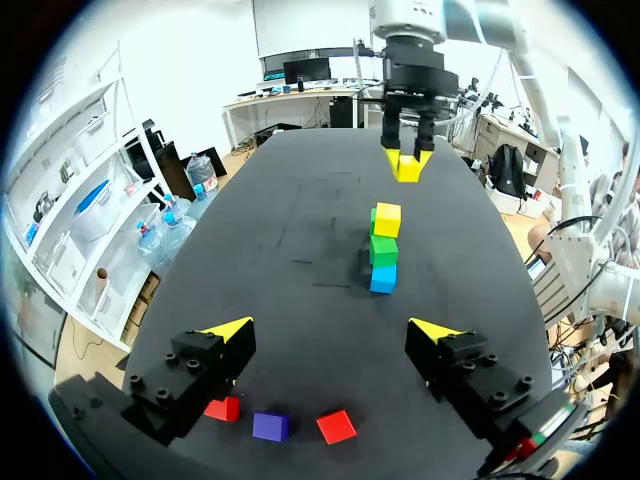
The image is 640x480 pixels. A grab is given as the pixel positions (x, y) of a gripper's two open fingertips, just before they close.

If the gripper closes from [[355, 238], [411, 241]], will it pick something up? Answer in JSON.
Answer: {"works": true}

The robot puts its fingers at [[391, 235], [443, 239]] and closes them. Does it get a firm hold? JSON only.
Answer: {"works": false, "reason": "finger_hits_object"}

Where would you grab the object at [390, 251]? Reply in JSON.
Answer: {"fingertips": [[364, 236], [403, 237]]}

